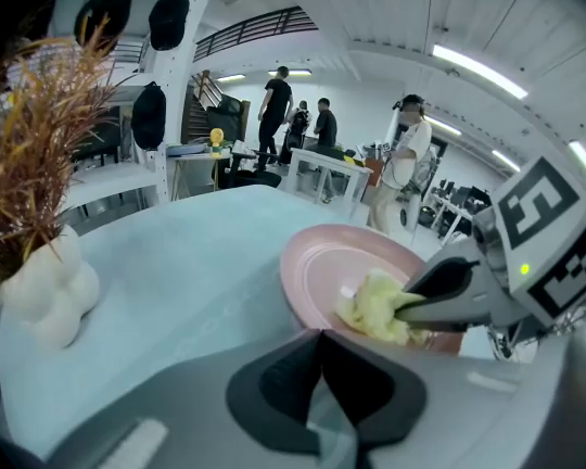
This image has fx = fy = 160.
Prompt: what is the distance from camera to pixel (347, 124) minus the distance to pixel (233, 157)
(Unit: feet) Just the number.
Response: 6.7

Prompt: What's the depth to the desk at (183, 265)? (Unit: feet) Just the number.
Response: 0.6

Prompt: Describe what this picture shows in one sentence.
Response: A gripper holds a crumpled pale yellow item over a pink plate on a light-coloured table, while several people stand in the large room behind.

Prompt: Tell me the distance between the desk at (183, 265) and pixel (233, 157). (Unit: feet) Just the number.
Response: 3.9

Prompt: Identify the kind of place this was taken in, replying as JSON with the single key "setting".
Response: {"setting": "indoor workshop or open office"}

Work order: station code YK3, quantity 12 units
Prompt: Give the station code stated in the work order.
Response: YK3

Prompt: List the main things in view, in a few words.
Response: Pink plate, pale yellow cloth, white vase, dried plant, grippers, tables, people

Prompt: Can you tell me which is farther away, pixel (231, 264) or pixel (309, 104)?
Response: pixel (309, 104)

